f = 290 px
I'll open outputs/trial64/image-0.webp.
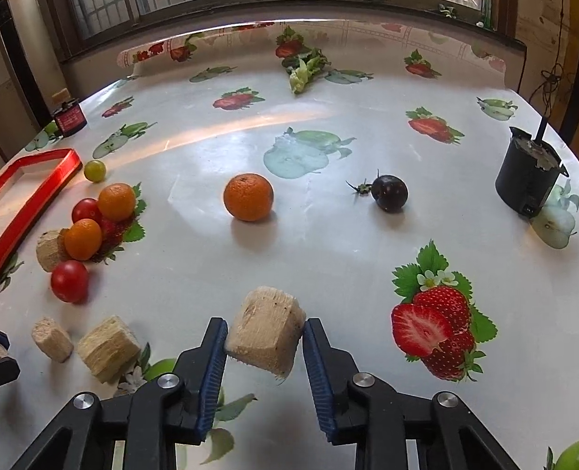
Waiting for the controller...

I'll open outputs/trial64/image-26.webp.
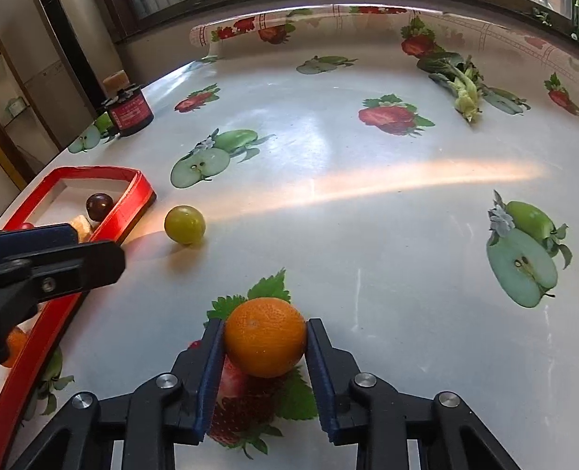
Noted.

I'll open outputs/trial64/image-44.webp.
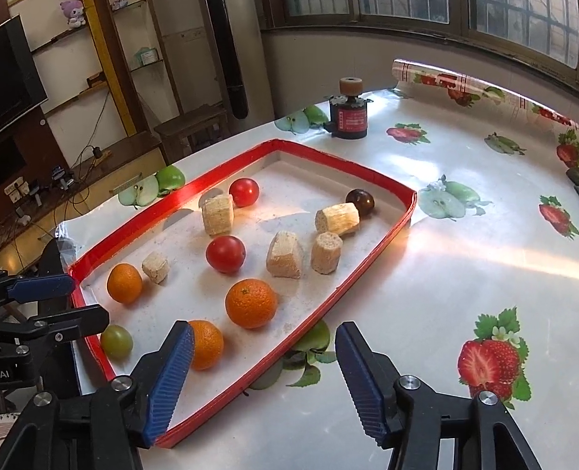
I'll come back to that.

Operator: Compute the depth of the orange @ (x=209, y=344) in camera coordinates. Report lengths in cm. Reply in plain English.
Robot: The orange @ (x=209, y=344) is at a depth of 16.9 cm.
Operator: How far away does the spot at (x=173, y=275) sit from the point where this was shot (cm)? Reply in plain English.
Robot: The spot at (x=173, y=275) has a depth from the camera of 24.7 cm.
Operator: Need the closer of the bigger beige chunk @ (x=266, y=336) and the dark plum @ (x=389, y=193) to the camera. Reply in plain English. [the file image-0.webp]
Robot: The nearer to the camera, of the bigger beige chunk @ (x=266, y=336) and the dark plum @ (x=389, y=193), is the bigger beige chunk.
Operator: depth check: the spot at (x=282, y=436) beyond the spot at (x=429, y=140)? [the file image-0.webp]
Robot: Nope.
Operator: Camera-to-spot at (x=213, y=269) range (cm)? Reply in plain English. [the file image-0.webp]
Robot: The range from the camera to the spot at (x=213, y=269) is 18.7 cm.
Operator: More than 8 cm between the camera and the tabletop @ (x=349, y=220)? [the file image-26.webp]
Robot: Yep.
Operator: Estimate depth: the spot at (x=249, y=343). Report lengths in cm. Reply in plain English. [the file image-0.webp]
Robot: The z-distance from the camera to the spot at (x=249, y=343) is 10.2 cm.
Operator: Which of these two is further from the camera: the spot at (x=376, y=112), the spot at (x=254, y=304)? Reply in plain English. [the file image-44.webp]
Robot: As for the spot at (x=376, y=112) and the spot at (x=254, y=304), the farther away is the spot at (x=376, y=112).
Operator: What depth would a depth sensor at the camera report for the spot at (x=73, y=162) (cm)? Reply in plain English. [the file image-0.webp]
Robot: Seen from the camera, the spot at (x=73, y=162) lies at a depth of 28.4 cm.
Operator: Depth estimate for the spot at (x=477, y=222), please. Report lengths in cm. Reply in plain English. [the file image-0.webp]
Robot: From the lens, the spot at (x=477, y=222) is about 20.4 cm away.
